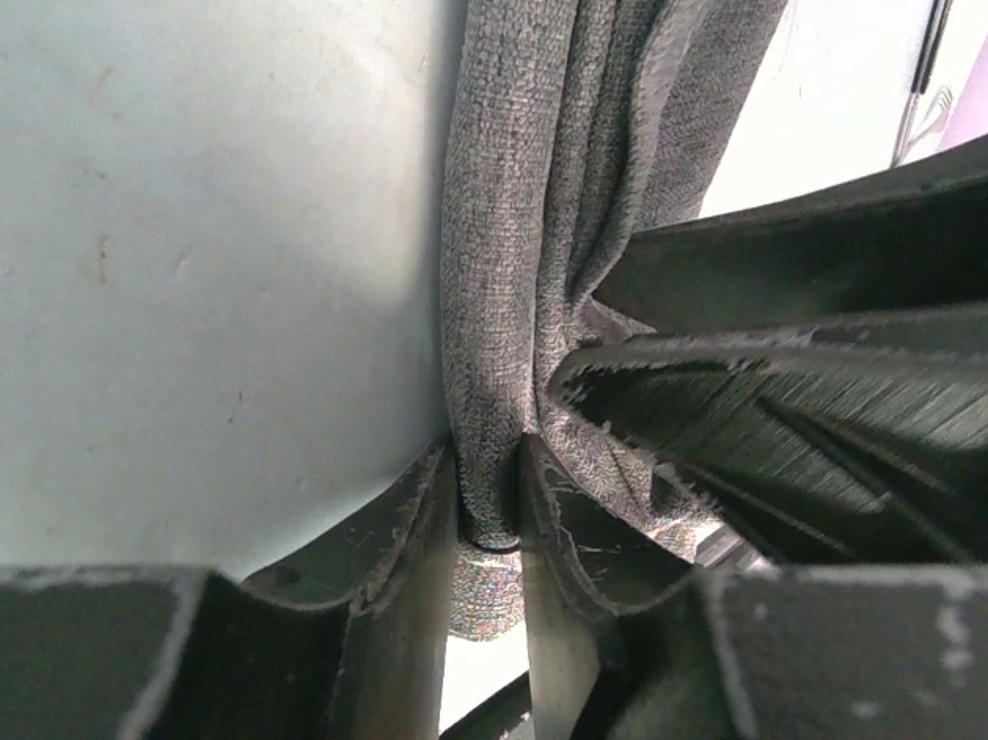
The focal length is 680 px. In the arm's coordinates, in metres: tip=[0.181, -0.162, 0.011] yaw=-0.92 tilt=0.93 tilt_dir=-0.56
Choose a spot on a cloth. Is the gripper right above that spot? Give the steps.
Cloth: pixel (607, 71)
Where the gripper would land: (456, 436)
Offset right in the image ≈ 0.028 m
Offset up in the image ≈ 0.074 m
Image right, in the arm's axes = (cos(yaw), sin(yaw)) = (cos(-0.92), sin(-0.92)) = (0.606, -0.796)
Image up, in the arm's axes = (-sin(yaw), cos(yaw)) = (0.796, 0.606)
Move = offset right × image right + offset up × image up = 0.028 × (0.606, -0.796) + 0.074 × (0.796, 0.606) = (0.076, 0.023) m
New position = tip + move = (0.181, -0.162) + (0.076, 0.023) = (0.257, -0.139) m
Length of the move = √(0.076² + 0.023²) = 0.079 m
Lined up (within 0.02 m)? 0.079 ≥ 0.02, so no
